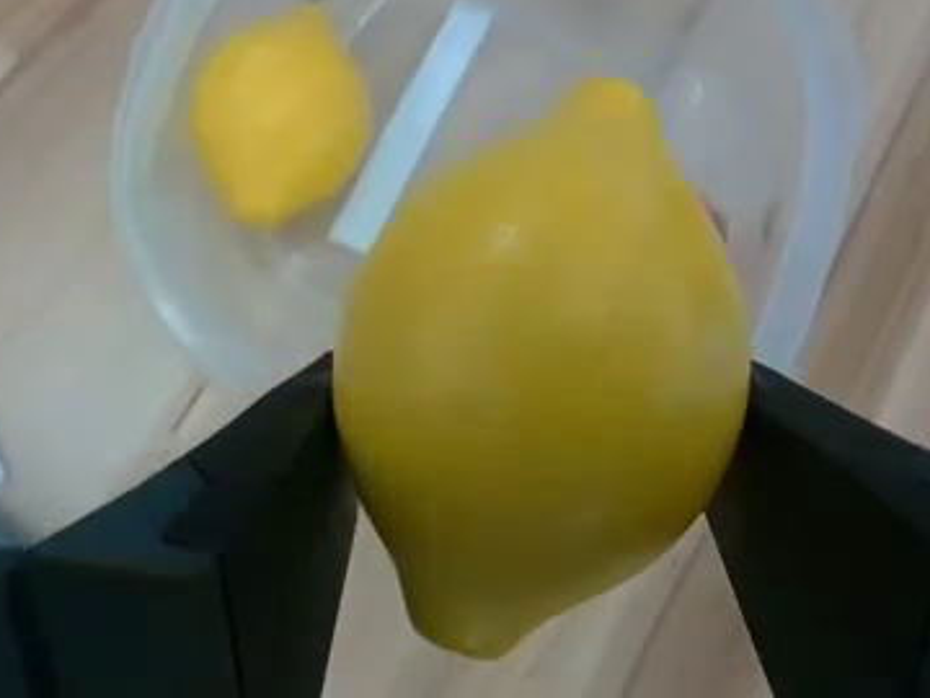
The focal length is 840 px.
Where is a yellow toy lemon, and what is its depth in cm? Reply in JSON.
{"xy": [543, 360], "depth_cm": 7.4}
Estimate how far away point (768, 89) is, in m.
0.275
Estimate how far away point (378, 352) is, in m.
0.079
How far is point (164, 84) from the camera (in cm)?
18.9
